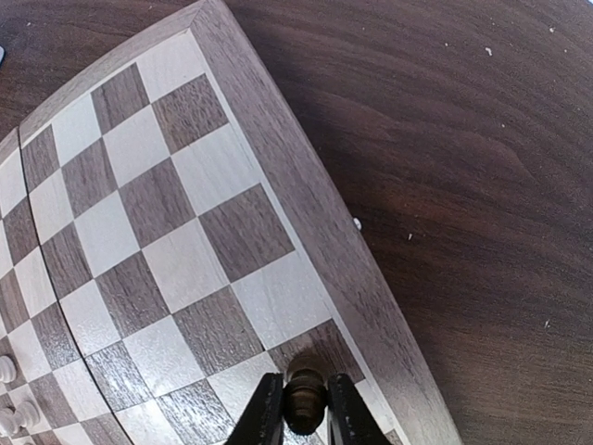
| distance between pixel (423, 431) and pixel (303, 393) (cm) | 7.8 |
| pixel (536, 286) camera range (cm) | 14.3 |
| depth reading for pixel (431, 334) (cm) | 14.2 |
